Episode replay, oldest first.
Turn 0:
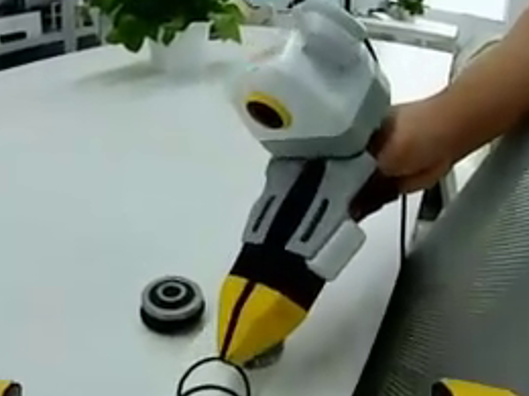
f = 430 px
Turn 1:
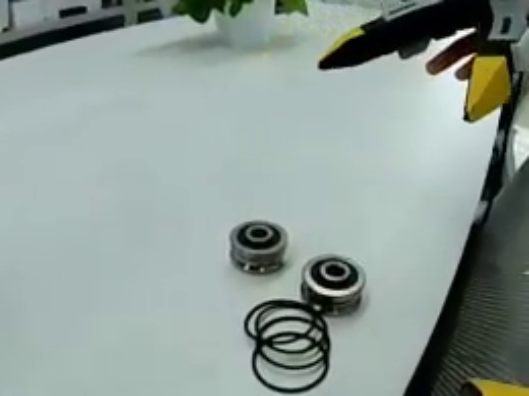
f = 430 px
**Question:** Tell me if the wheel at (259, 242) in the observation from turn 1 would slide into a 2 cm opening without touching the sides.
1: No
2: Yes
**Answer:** 1

